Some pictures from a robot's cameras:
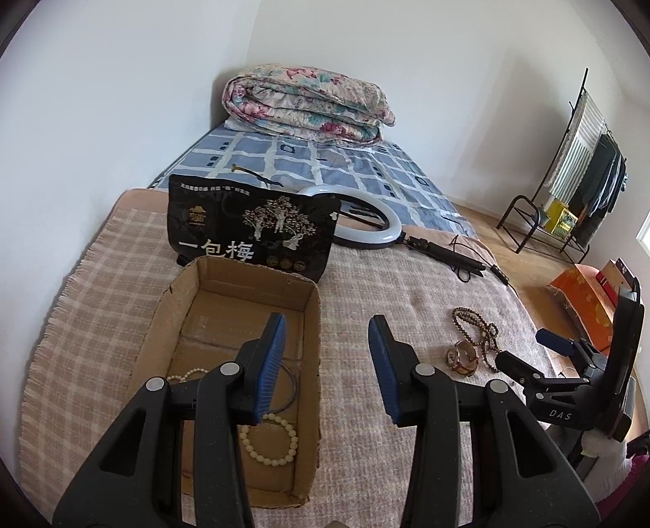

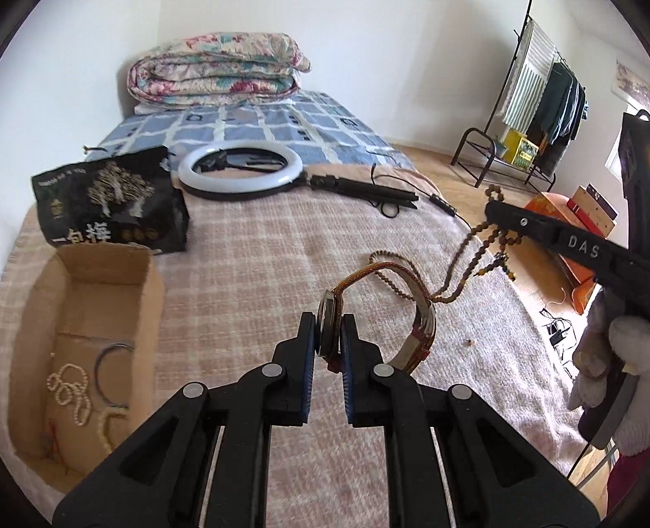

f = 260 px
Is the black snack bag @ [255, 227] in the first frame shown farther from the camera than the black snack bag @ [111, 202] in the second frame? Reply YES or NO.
YES
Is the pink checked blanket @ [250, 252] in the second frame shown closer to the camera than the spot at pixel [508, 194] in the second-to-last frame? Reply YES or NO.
YES
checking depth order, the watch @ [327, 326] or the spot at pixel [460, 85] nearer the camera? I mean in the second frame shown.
the watch @ [327, 326]
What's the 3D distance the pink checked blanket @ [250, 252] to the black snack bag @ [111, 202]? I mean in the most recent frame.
0.198 metres
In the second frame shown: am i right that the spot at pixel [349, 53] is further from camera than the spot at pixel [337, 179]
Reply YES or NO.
YES
